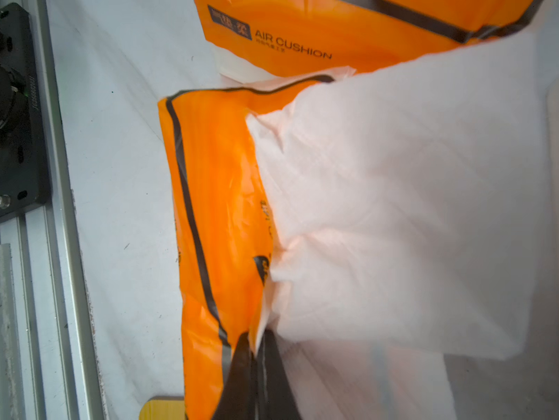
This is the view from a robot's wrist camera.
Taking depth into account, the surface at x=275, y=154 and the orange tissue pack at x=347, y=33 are 6.5 cm apart.
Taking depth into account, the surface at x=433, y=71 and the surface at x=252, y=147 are 6.6 cm apart.
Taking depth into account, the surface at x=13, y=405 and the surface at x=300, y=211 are 27.2 cm apart.
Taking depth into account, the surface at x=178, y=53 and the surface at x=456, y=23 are 18.9 cm apart.
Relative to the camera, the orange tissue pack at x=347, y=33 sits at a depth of 10.6 cm.
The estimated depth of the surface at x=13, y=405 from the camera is 16.4 cm.
